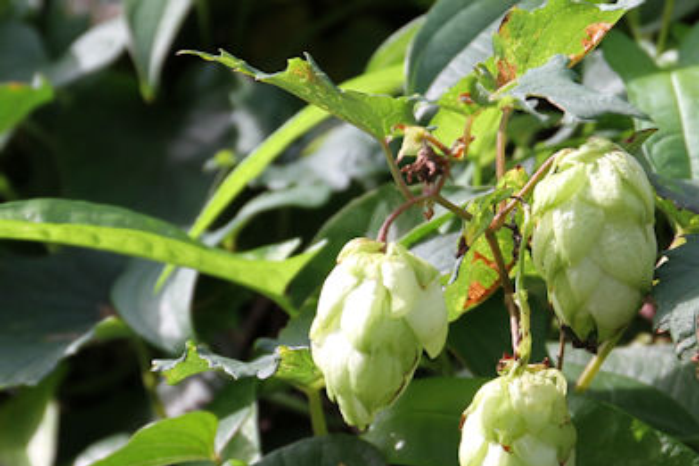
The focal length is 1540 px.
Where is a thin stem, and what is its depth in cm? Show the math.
Position in the image: (505, 288)
Edges: (489, 231), (516, 354)
Size in pixels = √((516 - 489)² + (354 - 231)²) = 126 px
Real size ≈ 2.3 cm
Depth = focal length × real size / size in pixels = 1540 × 2.3 / 126 = 28.1 cm
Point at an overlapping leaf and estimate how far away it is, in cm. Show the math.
Position in the image: (328, 95)
Edges: (191, 52), (411, 124)
Size in pixels = √((411 - 191)² + (124 - 52)²) = 231 px
Real size ≈ 4.2 cm
Depth = focal length × real size / size in pixels = 1540 × 4.2 / 231 = 28.0 cm
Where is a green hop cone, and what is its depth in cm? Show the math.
Position in the image: (594, 238)
Edges: (592, 140), (600, 340)
Size in pixels = √((600 - 592)² + (340 - 140)²) = 200 px
Real size ≈ 3.4 cm
Depth = focal length × real size / size in pixels = 1540 × 3.4 / 200 = 26.2 cm
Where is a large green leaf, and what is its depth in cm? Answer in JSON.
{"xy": [596, 447], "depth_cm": 30.3}
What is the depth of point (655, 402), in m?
0.344
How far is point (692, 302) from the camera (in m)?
0.267
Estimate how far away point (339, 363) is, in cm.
25.7
